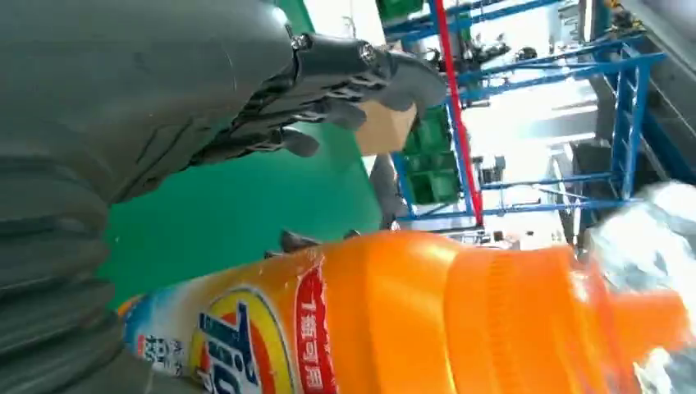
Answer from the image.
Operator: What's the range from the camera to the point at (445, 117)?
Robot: I'd say 2835 millimeters.
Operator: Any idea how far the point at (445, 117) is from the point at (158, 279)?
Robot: My estimate is 2747 millimeters.
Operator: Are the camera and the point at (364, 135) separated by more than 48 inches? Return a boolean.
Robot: false
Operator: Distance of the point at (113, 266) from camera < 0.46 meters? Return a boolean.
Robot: true
